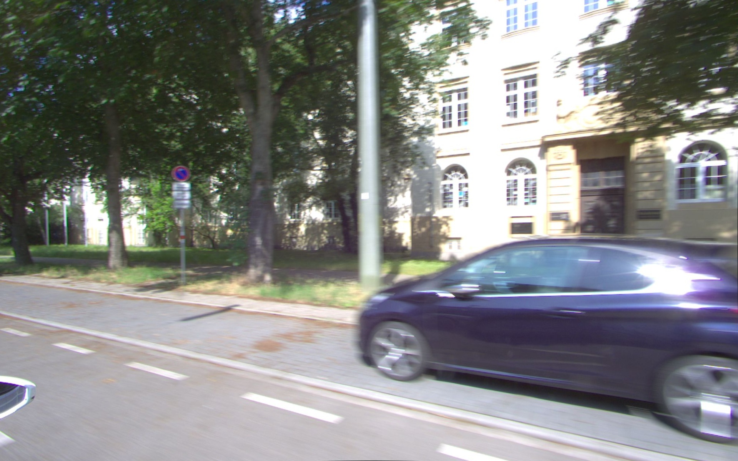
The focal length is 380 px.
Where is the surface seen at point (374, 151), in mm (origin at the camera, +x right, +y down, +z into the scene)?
(126, -1877, 8535)

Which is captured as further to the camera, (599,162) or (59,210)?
(59,210)

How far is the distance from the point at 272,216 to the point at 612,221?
48.4 ft

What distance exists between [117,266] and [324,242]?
62.2 feet

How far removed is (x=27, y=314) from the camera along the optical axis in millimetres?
7668

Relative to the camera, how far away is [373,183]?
847 centimetres

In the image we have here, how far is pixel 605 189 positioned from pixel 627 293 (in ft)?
53.4

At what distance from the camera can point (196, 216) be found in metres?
40.4

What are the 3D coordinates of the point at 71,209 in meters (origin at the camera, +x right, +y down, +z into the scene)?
(-36.45, -3.33, 46.16)

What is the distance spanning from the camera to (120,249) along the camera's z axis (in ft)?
45.2

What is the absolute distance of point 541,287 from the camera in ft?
11.1

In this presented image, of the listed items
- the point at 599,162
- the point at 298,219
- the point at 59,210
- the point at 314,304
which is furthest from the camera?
the point at 59,210

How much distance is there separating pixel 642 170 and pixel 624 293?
1564cm

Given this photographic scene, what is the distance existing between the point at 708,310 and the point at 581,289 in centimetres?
80

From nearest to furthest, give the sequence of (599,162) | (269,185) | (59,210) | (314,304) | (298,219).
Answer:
(314,304) → (269,185) → (599,162) → (298,219) → (59,210)

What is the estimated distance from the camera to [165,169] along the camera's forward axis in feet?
61.9

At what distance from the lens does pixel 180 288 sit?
33.5 feet

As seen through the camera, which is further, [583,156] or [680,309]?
[583,156]

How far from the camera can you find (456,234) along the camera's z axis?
19.6 meters

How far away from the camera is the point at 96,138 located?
1357 cm

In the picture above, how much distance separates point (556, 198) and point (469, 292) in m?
15.5

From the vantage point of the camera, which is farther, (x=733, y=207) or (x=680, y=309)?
(x=733, y=207)

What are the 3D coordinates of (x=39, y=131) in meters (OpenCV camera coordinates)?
(-11.38, -3.52, 13.02)
